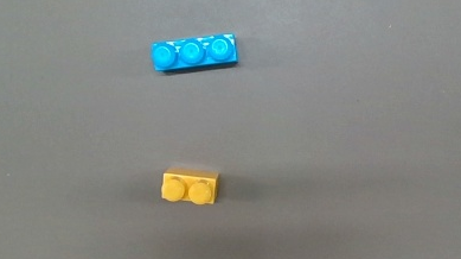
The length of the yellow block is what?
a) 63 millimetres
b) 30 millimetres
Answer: a
